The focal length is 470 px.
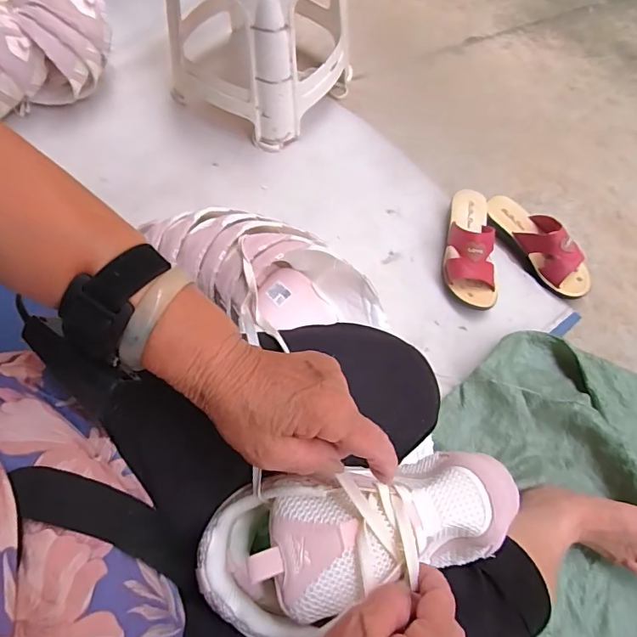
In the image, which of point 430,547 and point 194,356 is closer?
point 194,356

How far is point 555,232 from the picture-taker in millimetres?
789

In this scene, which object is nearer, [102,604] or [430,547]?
[102,604]

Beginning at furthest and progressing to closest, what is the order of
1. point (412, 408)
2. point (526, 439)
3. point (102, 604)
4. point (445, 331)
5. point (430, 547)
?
point (445, 331) → point (526, 439) → point (412, 408) → point (430, 547) → point (102, 604)

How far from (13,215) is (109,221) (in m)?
0.05

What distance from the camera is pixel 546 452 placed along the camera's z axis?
0.71 m

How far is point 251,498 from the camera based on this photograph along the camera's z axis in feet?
1.10

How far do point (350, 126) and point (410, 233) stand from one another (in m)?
0.27

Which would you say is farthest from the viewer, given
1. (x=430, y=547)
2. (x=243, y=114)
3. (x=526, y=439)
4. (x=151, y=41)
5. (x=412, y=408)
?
(x=151, y=41)

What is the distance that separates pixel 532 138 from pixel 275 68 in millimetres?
511

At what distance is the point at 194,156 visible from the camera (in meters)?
0.92

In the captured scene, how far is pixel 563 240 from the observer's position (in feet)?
2.59

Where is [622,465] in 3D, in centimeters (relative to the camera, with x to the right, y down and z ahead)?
(42.4, 20.5, 66.1)

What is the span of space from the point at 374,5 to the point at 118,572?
126.5cm

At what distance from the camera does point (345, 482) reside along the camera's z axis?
0.31 meters

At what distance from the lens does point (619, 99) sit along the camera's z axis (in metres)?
1.03

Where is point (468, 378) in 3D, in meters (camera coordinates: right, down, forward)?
(0.230, 0.092, 0.727)

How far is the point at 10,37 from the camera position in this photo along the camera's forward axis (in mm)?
811

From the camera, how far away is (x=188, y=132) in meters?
0.95

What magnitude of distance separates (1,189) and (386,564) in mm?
311

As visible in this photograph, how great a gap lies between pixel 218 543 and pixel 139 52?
99.7cm

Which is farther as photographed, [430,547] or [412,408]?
[412,408]

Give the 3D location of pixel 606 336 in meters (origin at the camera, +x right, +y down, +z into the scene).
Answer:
(0.484, 0.031, 0.795)
